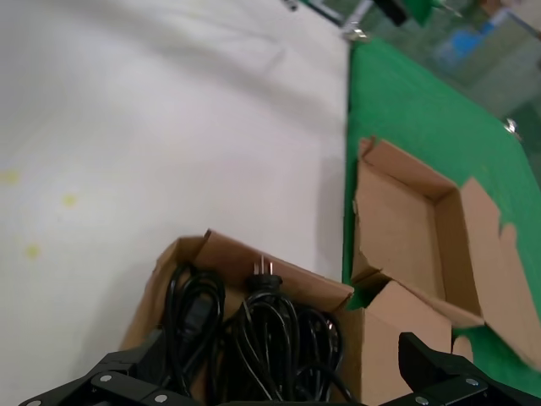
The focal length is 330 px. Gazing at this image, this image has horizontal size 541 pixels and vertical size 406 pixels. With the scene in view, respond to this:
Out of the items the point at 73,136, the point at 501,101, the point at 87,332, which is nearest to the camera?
the point at 87,332

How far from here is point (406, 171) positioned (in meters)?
0.580

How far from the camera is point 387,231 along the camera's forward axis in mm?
517

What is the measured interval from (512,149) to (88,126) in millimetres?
1087

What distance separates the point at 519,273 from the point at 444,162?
10.29 inches

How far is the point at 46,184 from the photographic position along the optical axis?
1.029 feet

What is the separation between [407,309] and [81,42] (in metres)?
0.529

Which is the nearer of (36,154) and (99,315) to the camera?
(99,315)

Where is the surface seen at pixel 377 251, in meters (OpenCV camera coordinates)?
(0.154, 0.069, 0.483)

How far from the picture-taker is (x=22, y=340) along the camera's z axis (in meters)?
0.248

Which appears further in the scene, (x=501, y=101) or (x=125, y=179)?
(x=501, y=101)

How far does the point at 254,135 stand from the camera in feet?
1.643

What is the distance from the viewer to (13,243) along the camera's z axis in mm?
277

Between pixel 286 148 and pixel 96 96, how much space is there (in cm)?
27.1

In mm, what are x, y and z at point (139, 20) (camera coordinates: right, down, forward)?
(-201, -279, 499)

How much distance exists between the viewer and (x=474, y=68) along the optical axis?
3876mm

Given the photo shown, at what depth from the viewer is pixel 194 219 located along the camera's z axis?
0.377 meters

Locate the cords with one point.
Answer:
(262, 339)
